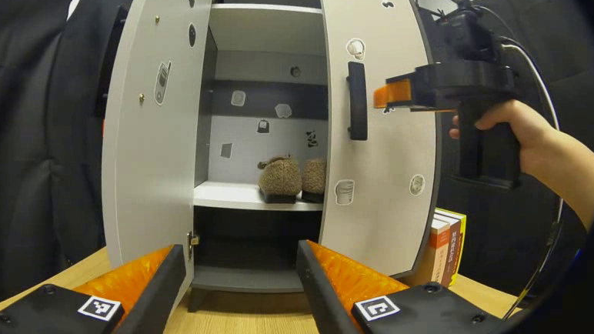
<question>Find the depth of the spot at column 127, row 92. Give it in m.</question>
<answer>0.166m, roughly.</answer>
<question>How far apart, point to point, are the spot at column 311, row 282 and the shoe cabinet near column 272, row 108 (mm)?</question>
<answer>Estimated: 645mm.</answer>
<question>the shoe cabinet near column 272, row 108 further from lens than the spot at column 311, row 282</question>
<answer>yes</answer>
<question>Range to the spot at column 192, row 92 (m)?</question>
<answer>It's about 0.389m away.</answer>
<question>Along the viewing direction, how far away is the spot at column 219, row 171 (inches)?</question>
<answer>Roughly 27.0in.</answer>
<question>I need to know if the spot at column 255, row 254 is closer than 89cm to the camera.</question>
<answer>yes</answer>
